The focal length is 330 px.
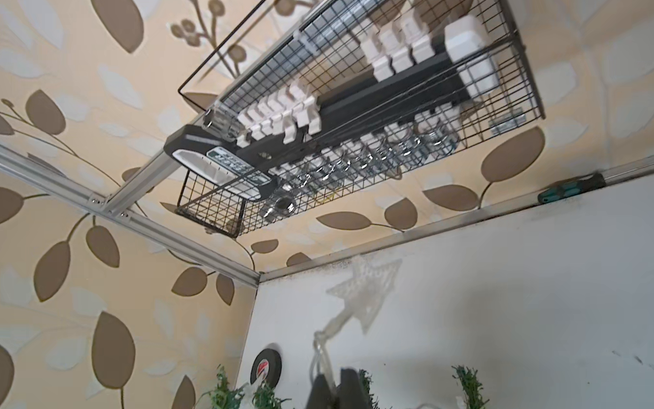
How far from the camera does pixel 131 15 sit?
37.4 cm

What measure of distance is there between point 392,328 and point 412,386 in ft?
0.32

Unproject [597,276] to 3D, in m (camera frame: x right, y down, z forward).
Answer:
(0.353, 0.088, 0.422)

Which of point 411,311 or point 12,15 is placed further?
point 411,311

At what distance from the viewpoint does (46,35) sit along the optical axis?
41.4 cm

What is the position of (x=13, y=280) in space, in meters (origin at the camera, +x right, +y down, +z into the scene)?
(-0.597, 0.135, 0.624)

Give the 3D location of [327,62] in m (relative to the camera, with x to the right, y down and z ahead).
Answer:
(0.002, -0.153, 0.378)

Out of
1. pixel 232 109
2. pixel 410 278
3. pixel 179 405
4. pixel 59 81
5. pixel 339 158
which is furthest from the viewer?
pixel 179 405

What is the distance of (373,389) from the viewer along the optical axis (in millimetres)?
561

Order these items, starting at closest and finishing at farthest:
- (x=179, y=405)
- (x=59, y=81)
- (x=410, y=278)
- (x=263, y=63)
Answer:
(x=263, y=63)
(x=59, y=81)
(x=410, y=278)
(x=179, y=405)

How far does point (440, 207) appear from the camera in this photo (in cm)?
59.3

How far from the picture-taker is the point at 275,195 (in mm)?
348

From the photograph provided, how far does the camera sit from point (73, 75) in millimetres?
457

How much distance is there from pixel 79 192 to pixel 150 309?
11.50 inches

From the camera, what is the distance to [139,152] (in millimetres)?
570

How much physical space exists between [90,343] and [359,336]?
1.850 ft

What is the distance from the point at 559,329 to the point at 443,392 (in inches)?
7.10

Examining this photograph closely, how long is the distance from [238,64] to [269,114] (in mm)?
165

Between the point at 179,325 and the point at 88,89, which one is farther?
the point at 179,325

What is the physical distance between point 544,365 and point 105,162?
76.7 centimetres

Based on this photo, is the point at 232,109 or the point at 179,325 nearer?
the point at 232,109

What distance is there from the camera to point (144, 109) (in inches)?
19.07

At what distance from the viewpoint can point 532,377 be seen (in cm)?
42.1
